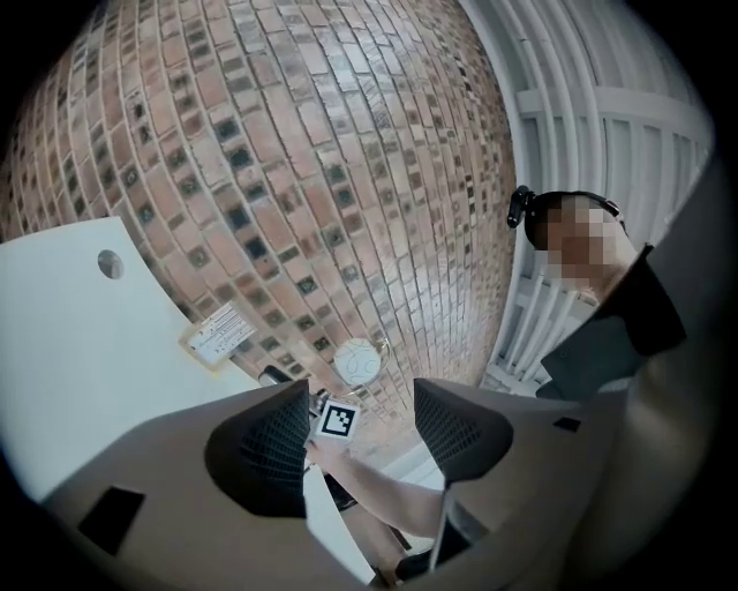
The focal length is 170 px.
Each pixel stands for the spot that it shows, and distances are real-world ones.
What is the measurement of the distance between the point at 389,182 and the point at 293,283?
1.203 feet

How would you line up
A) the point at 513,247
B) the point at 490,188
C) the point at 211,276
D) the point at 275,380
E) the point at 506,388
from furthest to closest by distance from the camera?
the point at 506,388, the point at 513,247, the point at 490,188, the point at 211,276, the point at 275,380

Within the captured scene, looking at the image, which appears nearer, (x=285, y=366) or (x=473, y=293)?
(x=285, y=366)

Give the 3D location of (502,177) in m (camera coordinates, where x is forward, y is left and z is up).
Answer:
(0.667, -0.713, 0.606)

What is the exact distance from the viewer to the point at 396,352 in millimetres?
740

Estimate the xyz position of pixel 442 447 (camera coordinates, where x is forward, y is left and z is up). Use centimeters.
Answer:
(6.5, -3.8, -7.6)

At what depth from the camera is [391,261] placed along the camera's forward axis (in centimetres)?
53.1

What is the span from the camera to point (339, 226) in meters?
0.414

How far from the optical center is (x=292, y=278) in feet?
1.341

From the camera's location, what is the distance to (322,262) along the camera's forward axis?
429 mm

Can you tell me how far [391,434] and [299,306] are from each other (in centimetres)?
151.7

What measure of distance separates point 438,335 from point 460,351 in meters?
0.470

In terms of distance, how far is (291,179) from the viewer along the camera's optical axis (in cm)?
32.0

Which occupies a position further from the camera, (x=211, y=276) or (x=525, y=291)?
(x=525, y=291)

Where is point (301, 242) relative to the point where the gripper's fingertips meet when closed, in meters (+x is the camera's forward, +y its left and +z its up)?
(0.277, 0.157, 0.172)

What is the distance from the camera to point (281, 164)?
29.8 cm

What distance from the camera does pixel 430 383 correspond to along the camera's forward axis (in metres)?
0.085

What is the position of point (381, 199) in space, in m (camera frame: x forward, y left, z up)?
(0.434, -0.043, 0.254)

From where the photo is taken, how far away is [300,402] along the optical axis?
0.080 m

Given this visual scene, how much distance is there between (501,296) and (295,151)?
1548mm

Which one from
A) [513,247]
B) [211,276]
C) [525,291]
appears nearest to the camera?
[211,276]

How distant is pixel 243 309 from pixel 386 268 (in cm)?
41.3

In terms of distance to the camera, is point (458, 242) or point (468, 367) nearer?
point (458, 242)

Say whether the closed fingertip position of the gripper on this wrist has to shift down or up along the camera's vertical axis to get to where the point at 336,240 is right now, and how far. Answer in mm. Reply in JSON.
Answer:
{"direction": "up", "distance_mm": 186}

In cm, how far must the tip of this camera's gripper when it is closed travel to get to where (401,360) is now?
75.0

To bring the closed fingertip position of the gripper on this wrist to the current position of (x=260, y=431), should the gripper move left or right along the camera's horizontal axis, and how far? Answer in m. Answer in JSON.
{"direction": "left", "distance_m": 0.047}

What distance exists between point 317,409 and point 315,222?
388 mm
